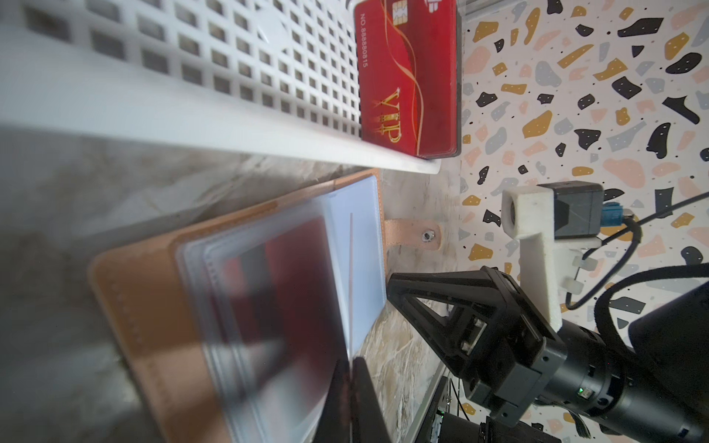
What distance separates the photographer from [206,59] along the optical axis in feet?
0.258

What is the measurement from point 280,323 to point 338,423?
0.149ft

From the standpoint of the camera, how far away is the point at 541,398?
0.169 m

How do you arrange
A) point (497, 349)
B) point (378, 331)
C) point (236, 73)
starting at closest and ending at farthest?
point (236, 73)
point (497, 349)
point (378, 331)

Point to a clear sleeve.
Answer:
[283,306]

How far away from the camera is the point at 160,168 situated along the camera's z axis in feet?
0.232

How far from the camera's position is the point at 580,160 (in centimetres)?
52.1

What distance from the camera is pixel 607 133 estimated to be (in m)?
0.499

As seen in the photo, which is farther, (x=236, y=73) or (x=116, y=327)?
(x=236, y=73)

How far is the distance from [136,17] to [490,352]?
227 mm

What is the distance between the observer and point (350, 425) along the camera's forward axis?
6.5cm

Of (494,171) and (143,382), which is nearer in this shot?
(143,382)

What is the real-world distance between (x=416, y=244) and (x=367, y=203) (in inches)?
2.10

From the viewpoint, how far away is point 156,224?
70mm

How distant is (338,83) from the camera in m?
0.139

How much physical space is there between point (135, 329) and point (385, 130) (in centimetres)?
14.7

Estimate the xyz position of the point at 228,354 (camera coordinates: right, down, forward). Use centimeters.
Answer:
(-4.0, 3.8, 8.2)

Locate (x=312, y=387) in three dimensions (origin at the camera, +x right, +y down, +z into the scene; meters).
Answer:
(-0.018, 0.069, 0.117)
